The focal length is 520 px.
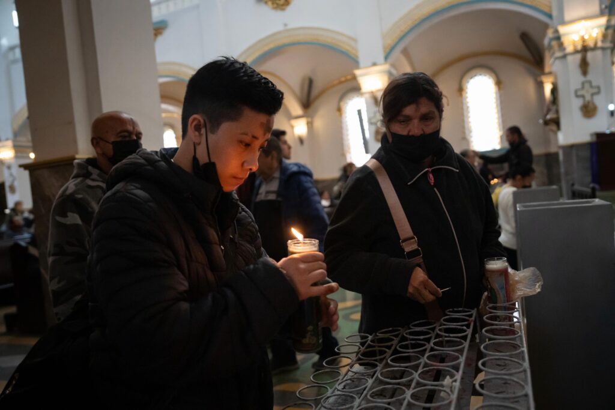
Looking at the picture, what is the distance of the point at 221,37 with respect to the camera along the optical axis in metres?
14.5

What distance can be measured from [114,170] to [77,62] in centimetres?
316

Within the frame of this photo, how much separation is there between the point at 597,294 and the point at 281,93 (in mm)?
2132

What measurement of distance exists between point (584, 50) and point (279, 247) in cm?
882

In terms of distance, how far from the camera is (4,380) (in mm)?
4324

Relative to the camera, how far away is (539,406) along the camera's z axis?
2.66 meters

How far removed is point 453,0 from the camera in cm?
1183

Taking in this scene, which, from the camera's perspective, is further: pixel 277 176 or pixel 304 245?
pixel 277 176

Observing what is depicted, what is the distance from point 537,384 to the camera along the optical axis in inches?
105

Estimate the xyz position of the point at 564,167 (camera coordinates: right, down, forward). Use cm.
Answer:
(538, -78, 1077)

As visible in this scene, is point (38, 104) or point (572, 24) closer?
point (38, 104)

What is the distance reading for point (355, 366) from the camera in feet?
4.85

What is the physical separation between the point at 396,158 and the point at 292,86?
1622cm

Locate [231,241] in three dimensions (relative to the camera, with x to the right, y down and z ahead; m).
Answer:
(-0.21, 0.10, 1.45)

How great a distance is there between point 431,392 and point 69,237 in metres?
1.71

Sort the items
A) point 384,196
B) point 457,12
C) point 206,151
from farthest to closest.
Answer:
point 457,12, point 384,196, point 206,151

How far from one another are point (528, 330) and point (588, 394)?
0.40 meters

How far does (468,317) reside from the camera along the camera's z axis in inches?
68.0

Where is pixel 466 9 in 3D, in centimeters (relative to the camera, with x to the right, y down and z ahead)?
(371, -454, 1198)

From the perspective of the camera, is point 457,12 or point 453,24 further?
point 453,24

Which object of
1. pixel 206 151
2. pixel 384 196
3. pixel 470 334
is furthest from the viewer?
pixel 384 196

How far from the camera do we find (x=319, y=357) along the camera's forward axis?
4367 millimetres

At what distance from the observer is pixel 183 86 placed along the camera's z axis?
55.6ft
